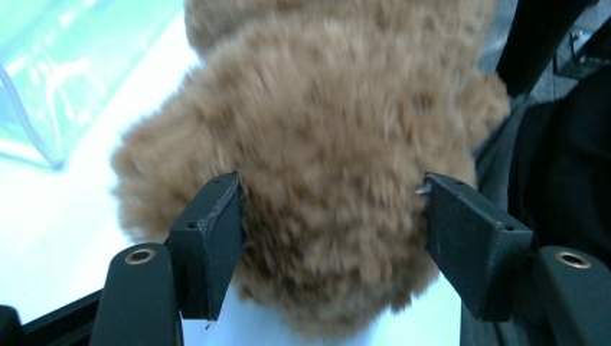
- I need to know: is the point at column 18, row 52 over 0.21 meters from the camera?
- yes
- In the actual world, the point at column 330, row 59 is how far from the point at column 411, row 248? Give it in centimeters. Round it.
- Somewhere around 8 centimeters.
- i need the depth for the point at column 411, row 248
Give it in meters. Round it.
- Looks like 0.10 meters.
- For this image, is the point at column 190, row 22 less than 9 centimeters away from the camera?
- no
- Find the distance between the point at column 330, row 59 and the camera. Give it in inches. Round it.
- The point at column 330, row 59 sits about 5 inches away.
